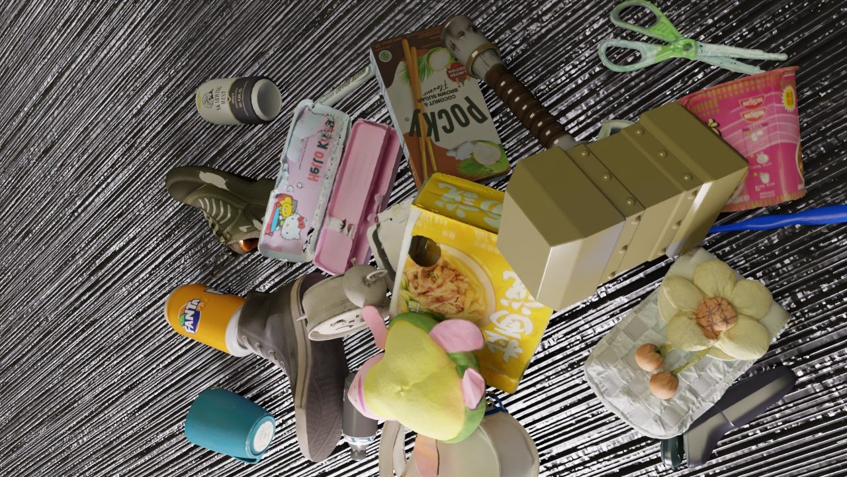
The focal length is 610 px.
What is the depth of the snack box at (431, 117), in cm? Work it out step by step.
Edge pixels: (419, 31), (475, 181)
Real size ~ 18.1 cm
Size in pixels = sqrt((475 - 419)**2 + (181 - 31)**2) = 160 px
Distance = focal length * real size / size in pixels = 610 * 18.1 / 160 = 69.0 cm
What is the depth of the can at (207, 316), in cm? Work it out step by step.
Edge pixels: (169, 325), (250, 351)
Real size ~ 12.1 cm
Size in pixels = sqrt((250 - 169)**2 + (351 - 325)**2) = 85 px
Distance = focal length * real size / size in pixels = 610 * 12.1 / 85 = 86.8 cm
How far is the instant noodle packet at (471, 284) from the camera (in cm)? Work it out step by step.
Edge pixels: (435, 174), (511, 392)
Real size ~ 24.5 cm
Size in pixels = sqrt((511 - 435)**2 + (392 - 174)**2) = 231 px
Distance = focal length * real size / size in pixels = 610 * 24.5 / 231 = 64.7 cm
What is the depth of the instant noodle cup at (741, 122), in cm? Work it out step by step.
Edge pixels: (736, 79), (768, 206)
Real size ~ 11.5 cm
Size in pixels = sqrt((768 - 736)**2 + (206 - 79)**2) = 131 px
Distance = focal length * real size / size in pixels = 610 * 11.5 / 131 = 53.5 cm
